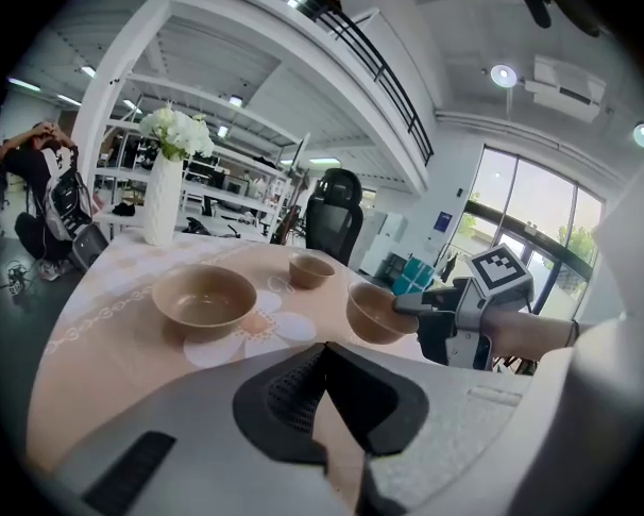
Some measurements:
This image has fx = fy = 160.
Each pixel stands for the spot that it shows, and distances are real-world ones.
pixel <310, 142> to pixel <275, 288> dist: 4.53 meters
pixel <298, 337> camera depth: 0.21 meters
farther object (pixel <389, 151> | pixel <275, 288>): pixel <389, 151>
